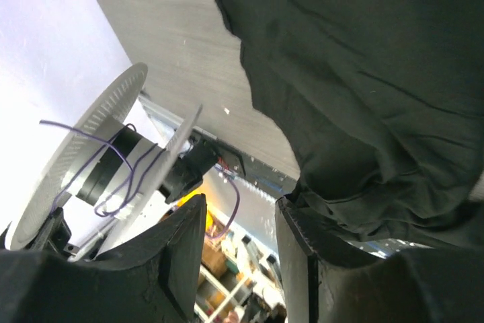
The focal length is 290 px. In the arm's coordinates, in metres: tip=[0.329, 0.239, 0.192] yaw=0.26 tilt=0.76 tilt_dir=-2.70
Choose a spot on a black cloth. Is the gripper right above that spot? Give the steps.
Black cloth: at (374, 73)
Going straight down, the gripper lands at: (384, 60)
Error right in the picture ≈ -0.002 m
Error up in the picture ≈ -0.013 m
Picture right, in the arm's axes = (cos(yaw), sin(yaw)) = (cos(0.26), sin(0.26)) = (0.966, 0.257)
Picture up, in the arm's axes = (-sin(yaw), cos(yaw)) = (-0.257, 0.966)
Move = error right · picture right + error up · picture up = -0.002 · (0.966, 0.257) + (-0.013) · (-0.257, 0.966) = (0.001, -0.013) m
New position = tip + move = (0.329, 0.239) + (0.001, -0.013) = (0.330, 0.226) m
Distance to move = √(0.001² + (-0.013)²) = 0.013 m
Lined up (within 0.02 m)? 0.013 < 0.02, so yes
